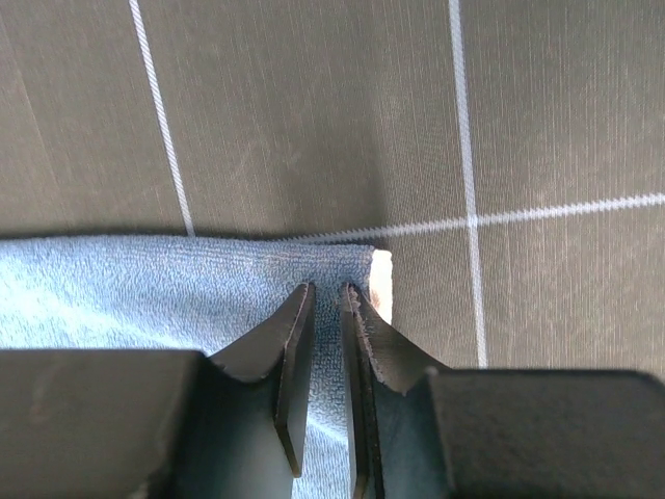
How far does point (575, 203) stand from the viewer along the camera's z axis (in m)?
0.130

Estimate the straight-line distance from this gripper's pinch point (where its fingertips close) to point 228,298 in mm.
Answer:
38

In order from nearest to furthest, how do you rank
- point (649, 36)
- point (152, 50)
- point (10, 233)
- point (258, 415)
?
point (258, 415)
point (649, 36)
point (152, 50)
point (10, 233)

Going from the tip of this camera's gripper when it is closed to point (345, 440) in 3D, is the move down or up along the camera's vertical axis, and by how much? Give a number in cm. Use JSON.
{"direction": "down", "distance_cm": 5.5}

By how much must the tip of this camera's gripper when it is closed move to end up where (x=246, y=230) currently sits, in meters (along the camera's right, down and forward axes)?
(-0.030, -0.025, 0.004)

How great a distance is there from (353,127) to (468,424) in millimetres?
119

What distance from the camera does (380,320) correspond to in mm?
106

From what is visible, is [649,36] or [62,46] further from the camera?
[62,46]

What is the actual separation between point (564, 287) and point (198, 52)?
149 millimetres

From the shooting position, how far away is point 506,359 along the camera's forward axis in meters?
0.148

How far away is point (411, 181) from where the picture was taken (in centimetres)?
13.7

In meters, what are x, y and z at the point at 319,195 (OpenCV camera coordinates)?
(-0.005, -0.019, 0.145)

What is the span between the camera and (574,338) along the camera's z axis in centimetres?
14.1

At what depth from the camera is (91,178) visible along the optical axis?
0.160 m

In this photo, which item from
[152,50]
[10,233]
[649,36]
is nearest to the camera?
[649,36]

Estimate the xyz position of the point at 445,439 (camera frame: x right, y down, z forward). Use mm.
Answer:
(9, 15, 32)

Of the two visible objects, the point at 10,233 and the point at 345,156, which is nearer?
the point at 345,156

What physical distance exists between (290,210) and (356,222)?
0.025 m

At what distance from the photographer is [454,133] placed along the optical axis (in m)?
0.131

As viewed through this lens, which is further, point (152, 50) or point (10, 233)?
point (10, 233)

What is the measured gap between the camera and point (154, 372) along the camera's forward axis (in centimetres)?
3.3

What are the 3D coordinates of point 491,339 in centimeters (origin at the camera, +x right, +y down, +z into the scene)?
(5.7, 3.3, 14.7)

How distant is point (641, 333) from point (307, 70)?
0.470 ft

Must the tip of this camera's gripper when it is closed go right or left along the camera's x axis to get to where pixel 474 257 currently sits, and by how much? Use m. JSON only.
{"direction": "right", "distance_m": 0.051}

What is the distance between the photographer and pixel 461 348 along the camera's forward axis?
15.0 centimetres

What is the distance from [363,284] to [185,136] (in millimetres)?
84

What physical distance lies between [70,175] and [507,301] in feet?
0.573
